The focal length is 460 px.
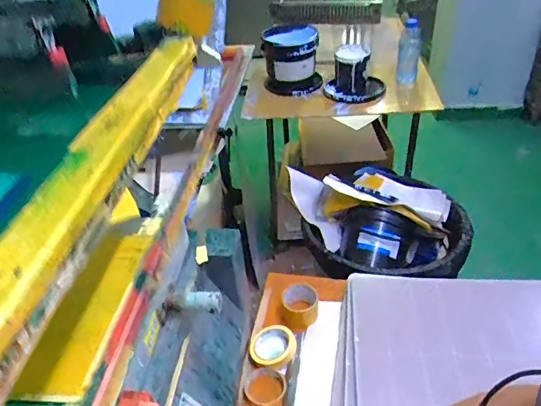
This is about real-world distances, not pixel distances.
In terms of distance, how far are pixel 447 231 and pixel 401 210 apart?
0.161 metres

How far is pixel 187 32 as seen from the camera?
679 millimetres

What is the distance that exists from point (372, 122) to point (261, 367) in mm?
1594

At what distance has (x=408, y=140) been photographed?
1.991 meters

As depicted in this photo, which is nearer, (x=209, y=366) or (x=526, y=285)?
(x=209, y=366)

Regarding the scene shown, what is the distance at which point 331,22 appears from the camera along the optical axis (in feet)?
6.113

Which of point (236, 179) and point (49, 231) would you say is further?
point (236, 179)

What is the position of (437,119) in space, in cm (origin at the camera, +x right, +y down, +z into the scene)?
(95.7, -47.7, 265.7)

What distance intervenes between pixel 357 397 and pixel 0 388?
2.354 feet

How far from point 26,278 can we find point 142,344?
42.4cm

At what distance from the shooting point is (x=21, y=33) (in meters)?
0.479

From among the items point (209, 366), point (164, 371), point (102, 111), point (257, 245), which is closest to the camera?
point (102, 111)

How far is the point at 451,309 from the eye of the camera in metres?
1.061

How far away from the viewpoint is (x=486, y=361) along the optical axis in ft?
3.312

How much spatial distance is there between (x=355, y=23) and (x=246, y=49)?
486 mm

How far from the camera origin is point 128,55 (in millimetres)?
732

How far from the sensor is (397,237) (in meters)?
1.410

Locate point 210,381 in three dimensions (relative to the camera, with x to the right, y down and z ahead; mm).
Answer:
(-105, 313, 812)

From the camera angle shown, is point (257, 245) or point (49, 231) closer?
point (49, 231)

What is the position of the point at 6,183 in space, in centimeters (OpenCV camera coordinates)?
(-27.6, -2.1, 48.5)

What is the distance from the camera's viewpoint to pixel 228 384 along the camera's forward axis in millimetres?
853

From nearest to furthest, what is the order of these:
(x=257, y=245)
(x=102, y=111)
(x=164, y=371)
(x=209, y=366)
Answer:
(x=102, y=111)
(x=164, y=371)
(x=209, y=366)
(x=257, y=245)

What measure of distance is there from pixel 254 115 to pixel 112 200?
1424 mm
